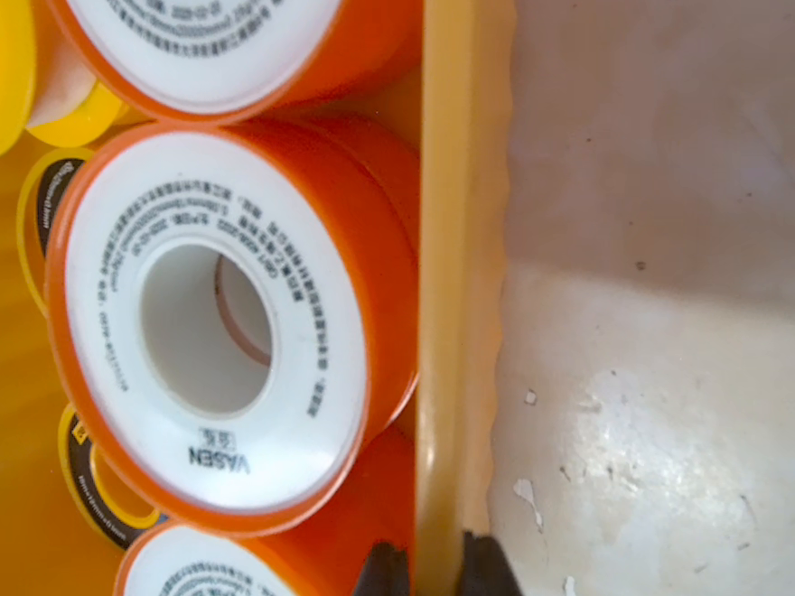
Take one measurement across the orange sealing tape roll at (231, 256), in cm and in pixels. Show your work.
Real span: about 7.1 cm
Edges: (224, 129), (241, 535)
Apparent span = sqrt((241 - 224)^2 + (535 - 129)^2) = 406 px
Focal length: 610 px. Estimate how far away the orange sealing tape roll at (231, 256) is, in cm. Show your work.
Distance from the camera = focal length * real span / apparent span = 610 * 7.1 / 406 = 10.7 cm
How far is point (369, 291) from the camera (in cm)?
10.0
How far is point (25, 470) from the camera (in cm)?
18.6
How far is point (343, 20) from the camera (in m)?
0.093
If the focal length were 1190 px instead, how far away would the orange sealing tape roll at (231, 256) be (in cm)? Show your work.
Distance from the camera = focal length * real span / apparent span = 1190 * 7.1 / 406 = 20.8 cm
